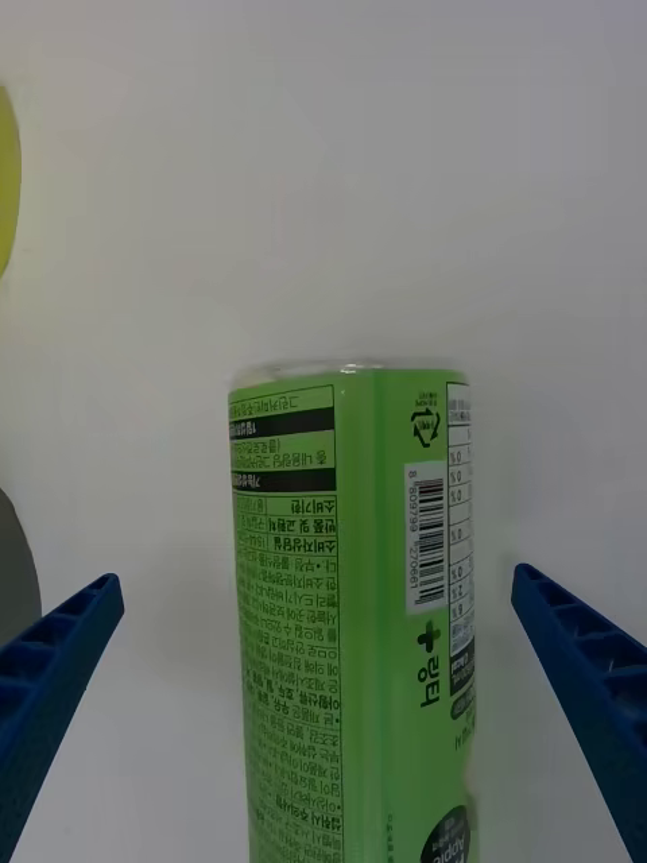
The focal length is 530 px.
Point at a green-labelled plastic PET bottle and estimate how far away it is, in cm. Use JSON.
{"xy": [353, 607], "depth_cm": 11.5}
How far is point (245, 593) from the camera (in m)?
0.132
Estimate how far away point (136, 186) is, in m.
0.213
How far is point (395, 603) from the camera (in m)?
0.115
